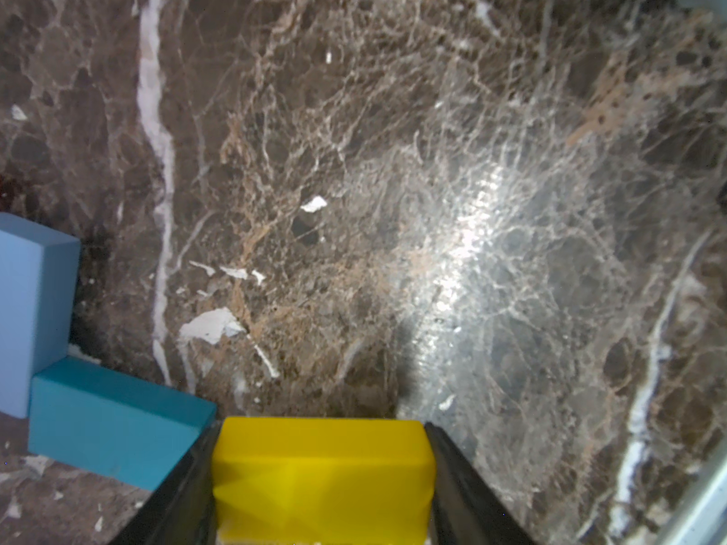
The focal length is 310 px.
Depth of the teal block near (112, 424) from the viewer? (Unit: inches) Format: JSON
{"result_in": 4.1}
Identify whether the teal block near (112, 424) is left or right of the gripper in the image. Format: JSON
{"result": "left"}
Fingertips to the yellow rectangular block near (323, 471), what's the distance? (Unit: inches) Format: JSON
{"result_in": 0.6}
